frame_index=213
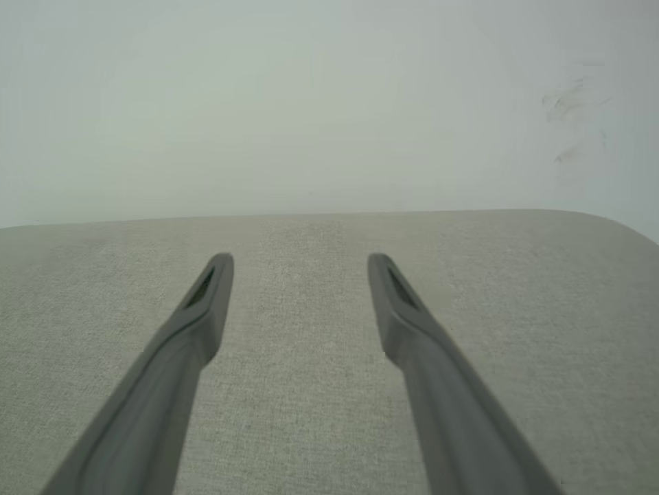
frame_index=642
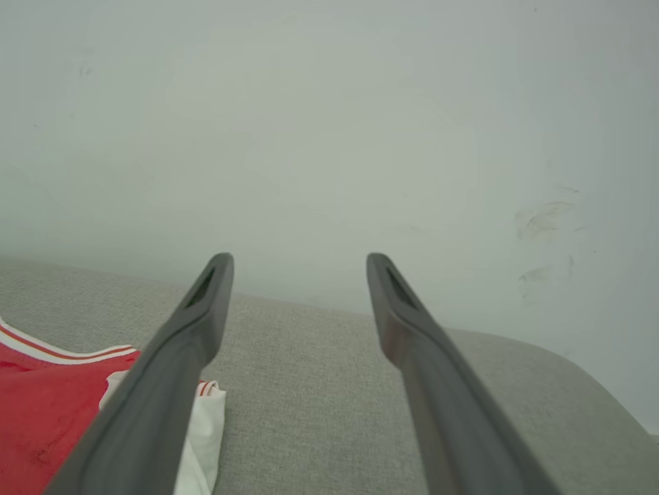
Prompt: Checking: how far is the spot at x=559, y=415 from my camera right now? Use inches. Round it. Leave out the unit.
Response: 13

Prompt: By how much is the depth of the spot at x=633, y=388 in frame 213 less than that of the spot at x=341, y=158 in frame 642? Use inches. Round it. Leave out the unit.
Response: 11

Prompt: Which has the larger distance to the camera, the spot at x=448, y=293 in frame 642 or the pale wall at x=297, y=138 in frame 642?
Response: spot at x=448, y=293 in frame 642

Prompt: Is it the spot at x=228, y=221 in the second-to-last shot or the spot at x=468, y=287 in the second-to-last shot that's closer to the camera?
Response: spot at x=468, y=287 in the second-to-last shot

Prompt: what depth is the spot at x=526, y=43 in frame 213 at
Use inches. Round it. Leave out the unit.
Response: 21

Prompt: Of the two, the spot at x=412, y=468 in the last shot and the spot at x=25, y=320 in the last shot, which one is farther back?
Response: spot at x=25, y=320 in the last shot

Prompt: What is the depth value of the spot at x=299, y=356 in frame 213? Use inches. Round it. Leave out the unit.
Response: 10

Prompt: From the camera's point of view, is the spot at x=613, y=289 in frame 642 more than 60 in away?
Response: No

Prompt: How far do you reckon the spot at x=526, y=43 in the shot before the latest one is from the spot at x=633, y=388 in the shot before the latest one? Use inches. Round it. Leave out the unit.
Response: 21

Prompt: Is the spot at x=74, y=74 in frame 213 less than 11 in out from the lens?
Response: No

